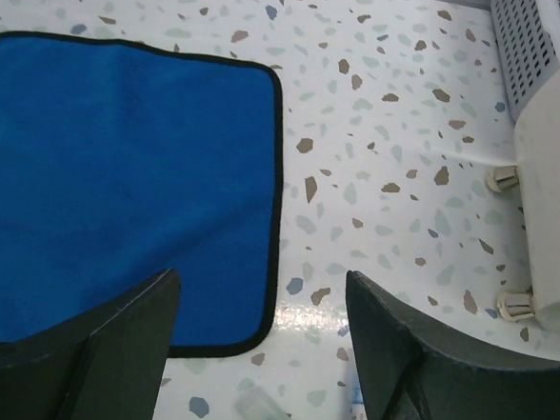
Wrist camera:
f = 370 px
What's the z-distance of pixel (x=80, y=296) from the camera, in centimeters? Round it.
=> 27 cm
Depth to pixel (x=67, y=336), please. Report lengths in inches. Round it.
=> 3 in
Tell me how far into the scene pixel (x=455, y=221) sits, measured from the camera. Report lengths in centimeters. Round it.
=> 35 cm
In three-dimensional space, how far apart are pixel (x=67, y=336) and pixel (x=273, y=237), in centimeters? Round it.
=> 24 cm
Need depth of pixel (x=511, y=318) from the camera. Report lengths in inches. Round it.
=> 12 in
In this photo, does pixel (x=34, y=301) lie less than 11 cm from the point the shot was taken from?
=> no
